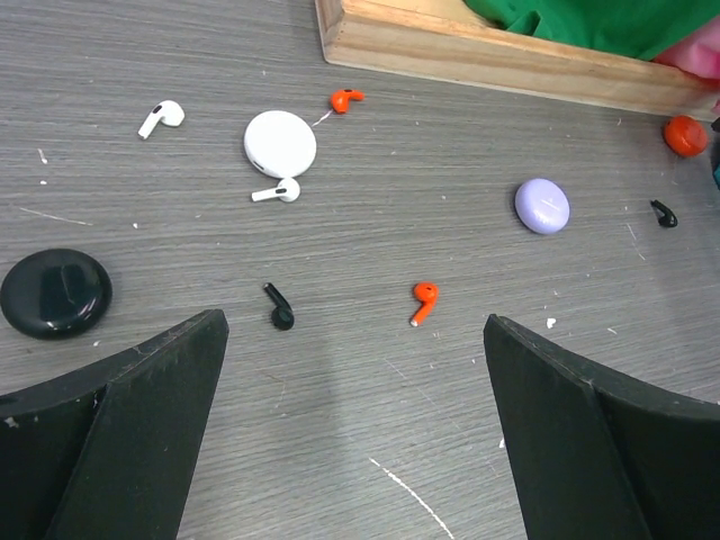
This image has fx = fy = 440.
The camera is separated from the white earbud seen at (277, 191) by twelve inches.
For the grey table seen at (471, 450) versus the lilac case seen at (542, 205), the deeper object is the lilac case.
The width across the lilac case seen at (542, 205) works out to two inches.
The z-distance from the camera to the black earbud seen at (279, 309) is ten inches.
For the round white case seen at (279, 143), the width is two inches.
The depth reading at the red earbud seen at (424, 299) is twelve inches.
